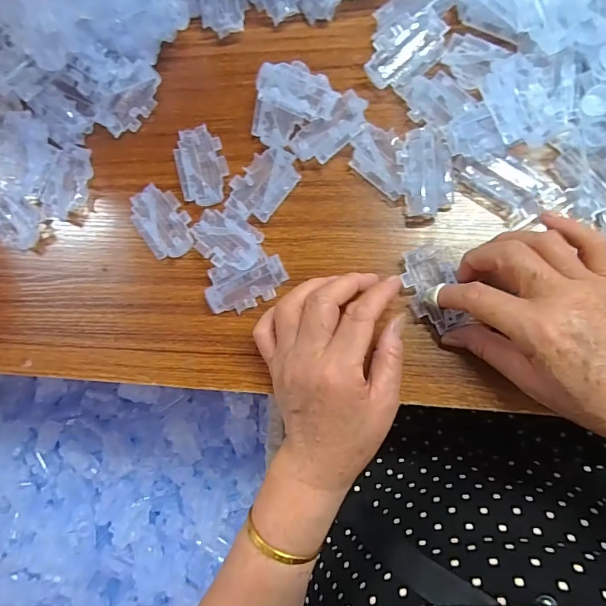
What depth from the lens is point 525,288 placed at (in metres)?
0.278

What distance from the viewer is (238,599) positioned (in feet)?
0.995

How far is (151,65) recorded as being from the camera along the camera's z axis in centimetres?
38.7

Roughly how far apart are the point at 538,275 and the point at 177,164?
0.304m

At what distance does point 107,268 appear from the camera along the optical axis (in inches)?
15.66

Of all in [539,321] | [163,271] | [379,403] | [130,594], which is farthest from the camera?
[130,594]

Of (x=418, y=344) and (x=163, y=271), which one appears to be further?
(x=163, y=271)

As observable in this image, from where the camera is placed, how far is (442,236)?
0.345 meters

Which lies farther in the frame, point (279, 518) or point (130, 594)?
point (130, 594)

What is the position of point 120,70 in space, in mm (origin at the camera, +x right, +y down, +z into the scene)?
(-161, -206, 385)

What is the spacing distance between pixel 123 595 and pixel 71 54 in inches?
30.57

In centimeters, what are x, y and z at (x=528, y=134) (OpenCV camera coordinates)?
(16.6, -12.4, 32.1)

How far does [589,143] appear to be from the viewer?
0.328 m

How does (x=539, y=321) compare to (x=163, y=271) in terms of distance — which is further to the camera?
(x=163, y=271)

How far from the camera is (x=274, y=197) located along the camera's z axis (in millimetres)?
370

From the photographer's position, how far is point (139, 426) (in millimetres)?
715

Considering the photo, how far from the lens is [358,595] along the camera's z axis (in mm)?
337

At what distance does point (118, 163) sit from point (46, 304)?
0.147 m

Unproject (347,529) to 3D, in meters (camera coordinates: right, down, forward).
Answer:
(0.043, 0.219, 0.420)

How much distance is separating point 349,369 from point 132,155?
0.955 feet

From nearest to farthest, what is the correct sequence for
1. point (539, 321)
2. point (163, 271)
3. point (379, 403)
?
point (539, 321), point (379, 403), point (163, 271)

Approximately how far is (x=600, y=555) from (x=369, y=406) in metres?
0.200

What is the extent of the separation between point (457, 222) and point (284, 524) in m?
0.262
